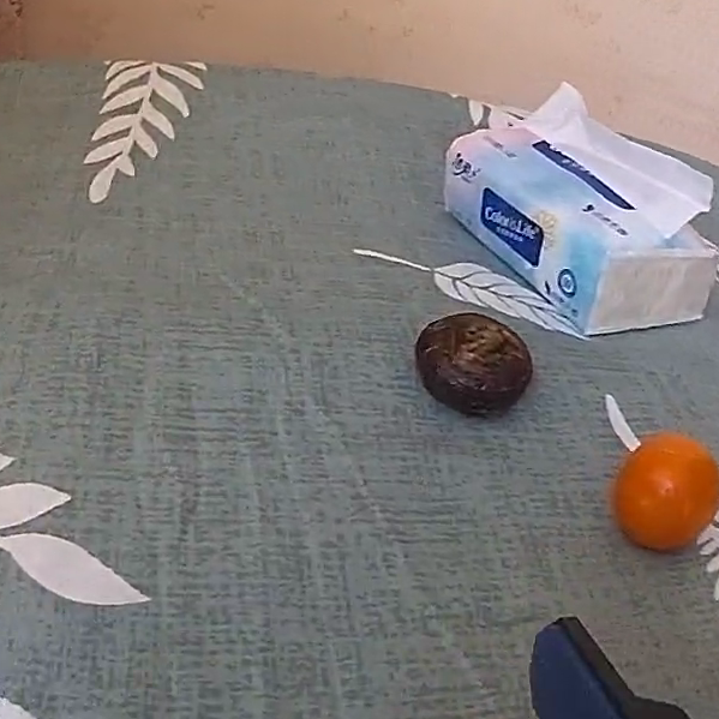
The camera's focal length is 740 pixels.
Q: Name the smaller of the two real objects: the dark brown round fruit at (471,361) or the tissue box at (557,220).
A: dark brown round fruit
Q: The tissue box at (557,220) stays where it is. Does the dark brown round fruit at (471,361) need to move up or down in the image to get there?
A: up
